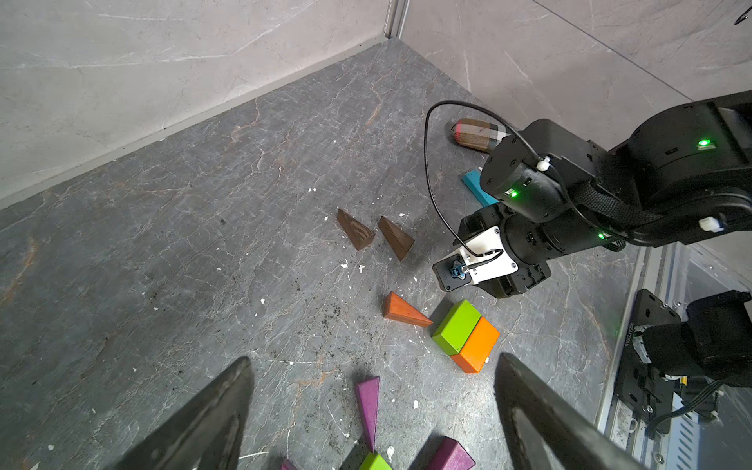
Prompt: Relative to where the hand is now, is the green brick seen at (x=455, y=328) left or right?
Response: Right, as far as I can tell.

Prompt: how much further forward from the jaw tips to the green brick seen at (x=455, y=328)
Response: 176 mm.

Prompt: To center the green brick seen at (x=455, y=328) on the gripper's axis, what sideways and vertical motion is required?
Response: Go 102 mm right and 169 mm down.

